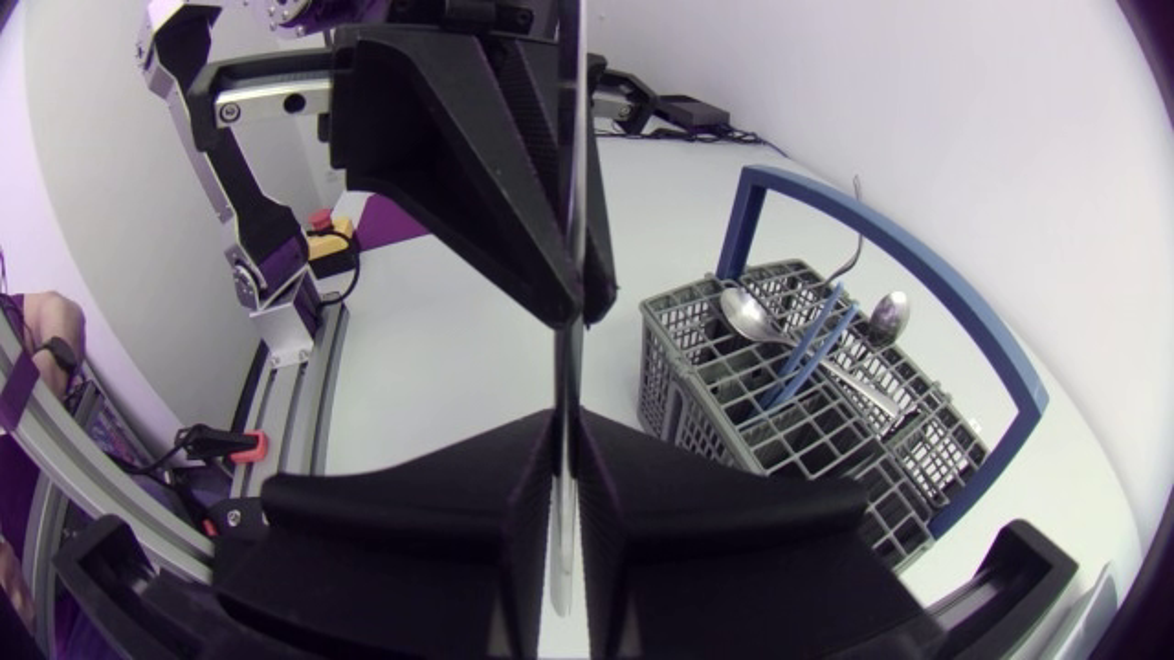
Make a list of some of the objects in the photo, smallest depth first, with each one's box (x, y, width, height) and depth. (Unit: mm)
silver spoon: [868, 292, 42, 56], 205 mm
gray cutlery basket: [638, 260, 349, 308], 212 mm
silver spoon: [719, 288, 182, 132], 232 mm

